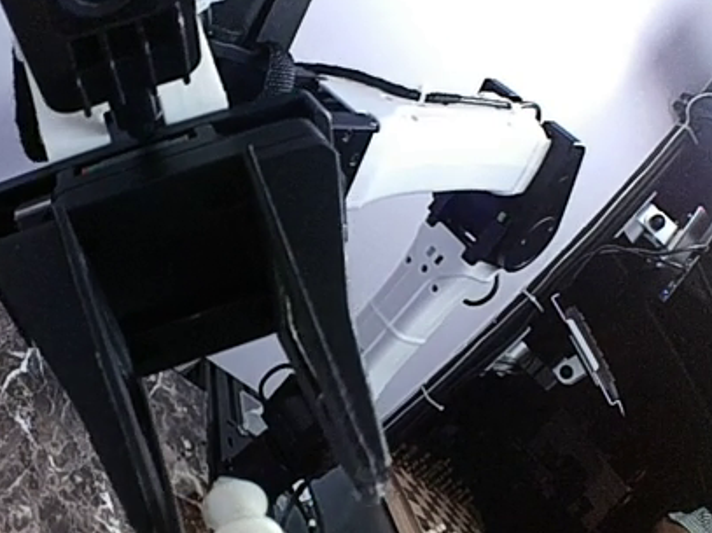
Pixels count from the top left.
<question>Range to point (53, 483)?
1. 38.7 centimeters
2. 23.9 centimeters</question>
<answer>1.</answer>
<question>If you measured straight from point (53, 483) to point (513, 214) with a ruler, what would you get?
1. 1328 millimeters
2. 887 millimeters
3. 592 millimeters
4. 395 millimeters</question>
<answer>4.</answer>
